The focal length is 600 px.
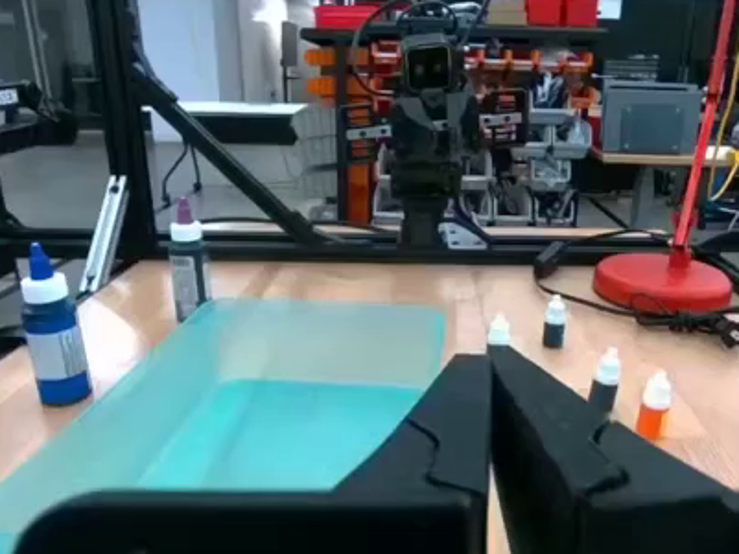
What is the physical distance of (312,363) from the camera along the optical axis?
47.7cm

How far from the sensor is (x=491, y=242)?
2.573 ft

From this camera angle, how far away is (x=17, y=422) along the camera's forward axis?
1.438ft

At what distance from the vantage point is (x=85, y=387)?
0.47m

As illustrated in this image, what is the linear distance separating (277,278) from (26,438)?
1.109 feet

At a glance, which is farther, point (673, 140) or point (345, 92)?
point (345, 92)

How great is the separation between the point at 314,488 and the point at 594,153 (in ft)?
7.01

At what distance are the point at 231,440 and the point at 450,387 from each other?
353mm

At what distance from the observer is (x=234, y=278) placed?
2.358 feet

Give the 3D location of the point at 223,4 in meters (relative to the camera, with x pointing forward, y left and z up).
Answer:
(4.431, 1.053, 1.999)

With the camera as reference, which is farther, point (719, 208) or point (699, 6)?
point (699, 6)

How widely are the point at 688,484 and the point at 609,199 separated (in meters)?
3.51

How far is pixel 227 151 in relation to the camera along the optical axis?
0.74m

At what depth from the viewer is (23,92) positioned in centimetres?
89.4

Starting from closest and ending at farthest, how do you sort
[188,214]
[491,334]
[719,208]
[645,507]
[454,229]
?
[645,507]
[491,334]
[188,214]
[454,229]
[719,208]

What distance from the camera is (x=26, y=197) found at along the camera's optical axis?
3.16 metres

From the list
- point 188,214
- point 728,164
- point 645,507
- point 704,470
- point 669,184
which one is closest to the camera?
point 645,507

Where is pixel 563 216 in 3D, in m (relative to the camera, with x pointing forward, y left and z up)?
(2.387, -0.802, 0.251)

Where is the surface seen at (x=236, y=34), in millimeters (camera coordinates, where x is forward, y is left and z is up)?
(4522, 978, 1820)

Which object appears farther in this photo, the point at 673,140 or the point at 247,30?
the point at 247,30

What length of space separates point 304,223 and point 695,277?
1.527 ft

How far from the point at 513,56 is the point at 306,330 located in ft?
6.97

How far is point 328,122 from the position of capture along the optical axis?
9.133 feet
